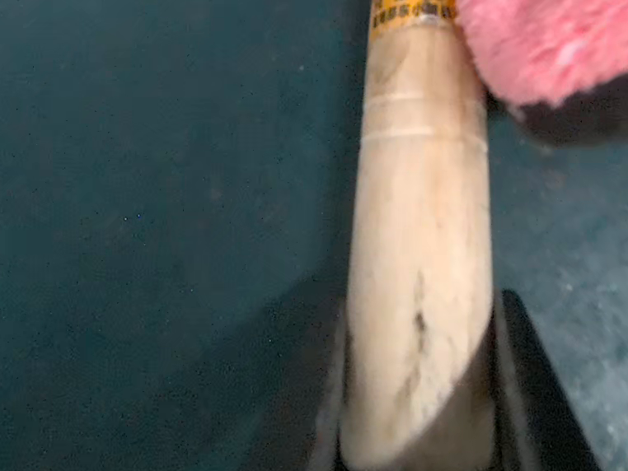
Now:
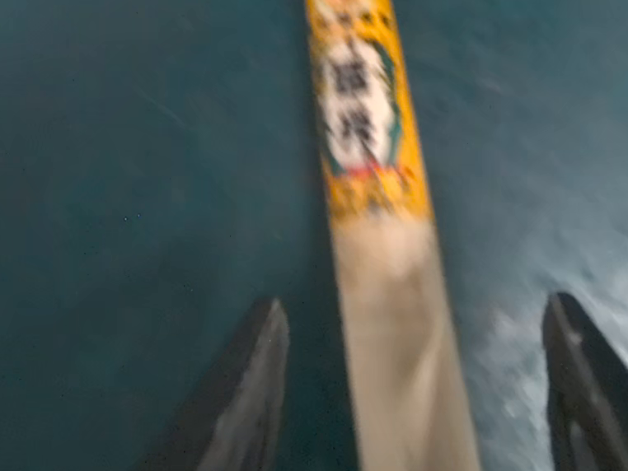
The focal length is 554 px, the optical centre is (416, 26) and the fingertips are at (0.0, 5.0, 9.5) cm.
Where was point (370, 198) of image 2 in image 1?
out of view
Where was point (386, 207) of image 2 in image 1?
[441, 11]
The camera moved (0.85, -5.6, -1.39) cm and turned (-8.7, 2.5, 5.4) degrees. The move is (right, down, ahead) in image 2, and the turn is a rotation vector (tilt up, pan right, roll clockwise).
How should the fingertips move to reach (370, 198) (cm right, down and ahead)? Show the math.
Same point in image 1: out of view, so can't triangulate
Depth ≈ 11.6 cm
Right of the camera ≈ -1.0 cm
Down from the camera ≈ 3.4 cm
Offset = (right, down, depth) − fingertips = (-1.0, 3.4, 11.6) − (0.0, 5.0, 9.5) = (-1.0, -1.6, 2.1) cm
Between the fingers? no
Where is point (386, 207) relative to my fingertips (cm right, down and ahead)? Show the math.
Same point in image 1: (441, 11)
Lens distortion: small
With the camera's turn undone = (441, 11) rotated by (8.7, -2.5, -5.4) degrees = (411, -75)
Shift in y = -75 − 207 = -282 px
Pixels from centre = -75 − 26 = -101 px
Depth = (focal length × move down − pixels from centre × move ahead) ÷ shift = (554 × (-5.6) − (-101) × (-1.39)) ÷ (-282) = (-3102.4 − 140.39) ÷ (-282) = -3242.79 ÷ (-282) = 11.5 cm
Right of the camera ≈ -0.6 cm
Down from the camera ≈ 3.5 cm
Offset = (right, down, depth) − fingertips = (-0.6, 3.5, 11.5) − (0.0, 5.0, 9.5) = (-0.6, -1.5, 2.0) cm
Between the fingers? no
